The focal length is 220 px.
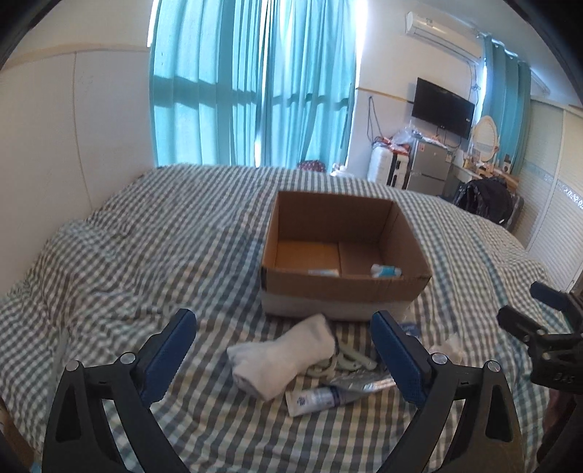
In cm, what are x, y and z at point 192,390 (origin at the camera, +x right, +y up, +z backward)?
(-10.5, -16.1, -20.3)

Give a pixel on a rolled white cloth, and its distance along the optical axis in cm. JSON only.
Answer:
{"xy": [284, 357], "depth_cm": 21.1}

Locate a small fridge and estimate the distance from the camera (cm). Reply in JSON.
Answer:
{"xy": [430, 167], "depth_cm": 156.6}

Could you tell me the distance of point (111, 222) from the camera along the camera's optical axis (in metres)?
0.430

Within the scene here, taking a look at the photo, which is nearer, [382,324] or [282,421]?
[382,324]

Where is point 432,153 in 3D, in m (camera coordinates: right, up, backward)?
(1.285, 0.835, -1.497)

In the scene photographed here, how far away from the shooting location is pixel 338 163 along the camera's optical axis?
2.211 meters

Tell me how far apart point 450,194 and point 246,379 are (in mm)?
2409

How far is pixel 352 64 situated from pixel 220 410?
2521mm

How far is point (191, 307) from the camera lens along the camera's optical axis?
0.296m

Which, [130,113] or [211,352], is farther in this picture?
[130,113]

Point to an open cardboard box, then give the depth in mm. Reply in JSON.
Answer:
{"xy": [339, 289], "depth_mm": 249}

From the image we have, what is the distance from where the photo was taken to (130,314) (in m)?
0.273

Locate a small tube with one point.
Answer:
(323,272)

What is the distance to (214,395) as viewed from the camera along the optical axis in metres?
0.204

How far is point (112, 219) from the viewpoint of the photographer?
1.430ft

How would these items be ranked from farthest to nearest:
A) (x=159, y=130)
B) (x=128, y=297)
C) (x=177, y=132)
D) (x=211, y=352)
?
(x=177, y=132) > (x=159, y=130) > (x=128, y=297) > (x=211, y=352)

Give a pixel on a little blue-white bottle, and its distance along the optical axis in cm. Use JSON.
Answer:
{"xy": [386, 270], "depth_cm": 31.5}

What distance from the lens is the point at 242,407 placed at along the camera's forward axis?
0.650 feet

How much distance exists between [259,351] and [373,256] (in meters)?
0.287

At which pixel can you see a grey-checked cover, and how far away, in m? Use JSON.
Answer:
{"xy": [146, 255], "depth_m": 0.377}

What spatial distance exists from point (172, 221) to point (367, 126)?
2079 millimetres

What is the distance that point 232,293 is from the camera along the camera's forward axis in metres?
0.315
